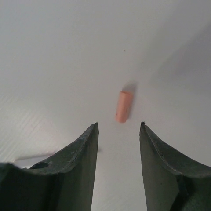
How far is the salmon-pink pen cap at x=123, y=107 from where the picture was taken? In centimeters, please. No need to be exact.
19
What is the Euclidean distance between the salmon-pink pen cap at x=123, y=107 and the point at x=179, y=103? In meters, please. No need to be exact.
0.05
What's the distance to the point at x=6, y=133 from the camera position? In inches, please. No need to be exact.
9
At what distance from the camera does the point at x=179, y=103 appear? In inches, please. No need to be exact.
7
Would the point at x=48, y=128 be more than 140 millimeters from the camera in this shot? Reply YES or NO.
YES
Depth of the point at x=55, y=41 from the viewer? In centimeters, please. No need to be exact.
20
